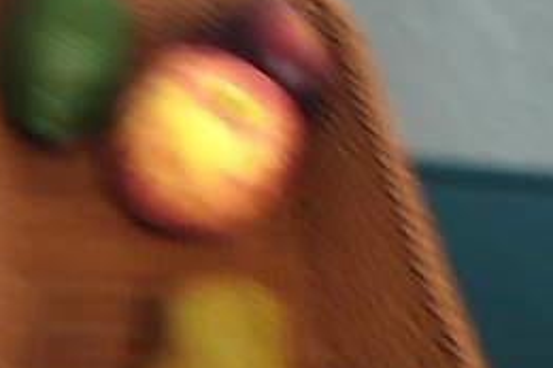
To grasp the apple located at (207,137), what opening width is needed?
The width across the apple located at (207,137) works out to 7.1 cm.
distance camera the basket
The range from the camera to the basket is 37.8 cm.
